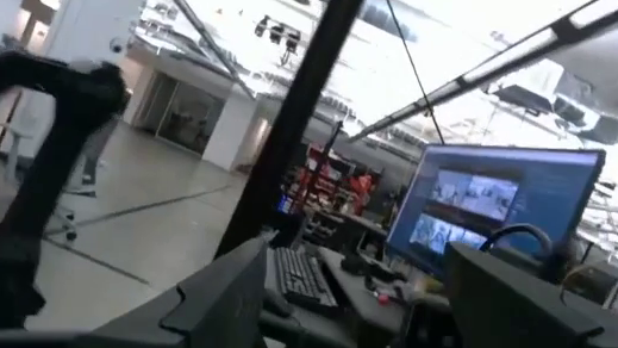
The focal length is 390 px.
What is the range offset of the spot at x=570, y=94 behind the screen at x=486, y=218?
261 centimetres
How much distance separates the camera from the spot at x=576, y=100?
360 centimetres
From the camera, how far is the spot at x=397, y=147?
452 centimetres
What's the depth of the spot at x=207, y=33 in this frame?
495 centimetres
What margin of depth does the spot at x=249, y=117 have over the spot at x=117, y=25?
156 centimetres
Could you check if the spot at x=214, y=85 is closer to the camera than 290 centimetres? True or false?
false
